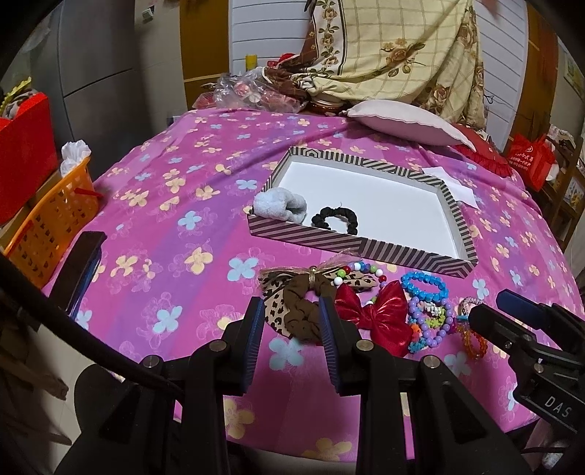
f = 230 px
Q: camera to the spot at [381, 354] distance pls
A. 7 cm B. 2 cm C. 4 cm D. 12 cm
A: A. 7 cm
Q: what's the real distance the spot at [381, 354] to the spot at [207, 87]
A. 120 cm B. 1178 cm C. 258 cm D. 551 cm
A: A. 120 cm
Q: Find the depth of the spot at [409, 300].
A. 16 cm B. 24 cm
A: B. 24 cm
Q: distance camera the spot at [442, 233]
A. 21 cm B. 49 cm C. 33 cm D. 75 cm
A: C. 33 cm
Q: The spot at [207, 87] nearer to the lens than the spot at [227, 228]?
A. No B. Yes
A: A. No
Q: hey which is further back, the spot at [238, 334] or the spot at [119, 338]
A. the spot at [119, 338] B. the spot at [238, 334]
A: A. the spot at [119, 338]
